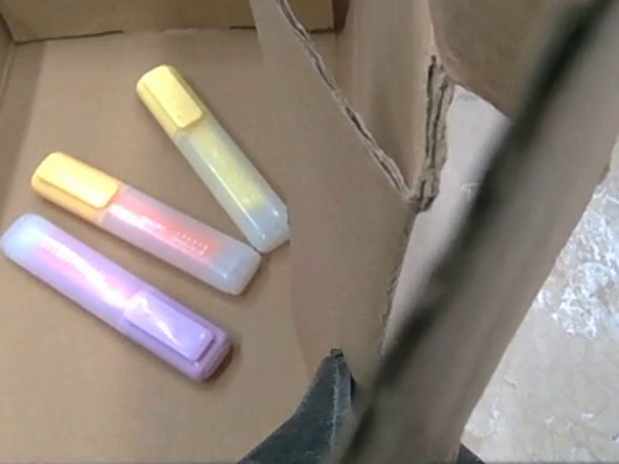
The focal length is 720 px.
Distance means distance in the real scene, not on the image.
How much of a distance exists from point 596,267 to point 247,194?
0.539ft

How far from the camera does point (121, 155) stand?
364 mm

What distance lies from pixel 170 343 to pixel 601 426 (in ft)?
0.599

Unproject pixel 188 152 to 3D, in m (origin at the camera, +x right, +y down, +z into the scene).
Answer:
(-0.057, -0.038, 0.349)

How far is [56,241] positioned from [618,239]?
0.257 metres

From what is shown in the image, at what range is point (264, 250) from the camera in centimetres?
32.9

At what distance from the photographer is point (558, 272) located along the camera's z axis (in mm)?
319

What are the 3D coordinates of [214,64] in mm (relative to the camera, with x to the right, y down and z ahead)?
(-49, -89, 385)

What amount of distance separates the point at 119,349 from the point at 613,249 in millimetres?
228

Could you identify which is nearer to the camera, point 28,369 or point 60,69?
point 28,369

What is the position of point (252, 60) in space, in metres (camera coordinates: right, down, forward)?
(-0.029, -0.092, 0.385)

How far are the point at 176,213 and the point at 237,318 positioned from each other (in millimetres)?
57

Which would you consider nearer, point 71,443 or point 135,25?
point 71,443

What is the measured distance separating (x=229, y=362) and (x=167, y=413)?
3.3 centimetres

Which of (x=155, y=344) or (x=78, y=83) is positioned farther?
(x=78, y=83)

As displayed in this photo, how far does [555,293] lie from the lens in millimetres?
314

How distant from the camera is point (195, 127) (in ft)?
1.144

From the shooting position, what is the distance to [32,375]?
31.5 centimetres

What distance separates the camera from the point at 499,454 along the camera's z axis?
287 mm

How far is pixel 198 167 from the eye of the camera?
0.347 m

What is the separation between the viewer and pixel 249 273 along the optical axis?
1.061ft
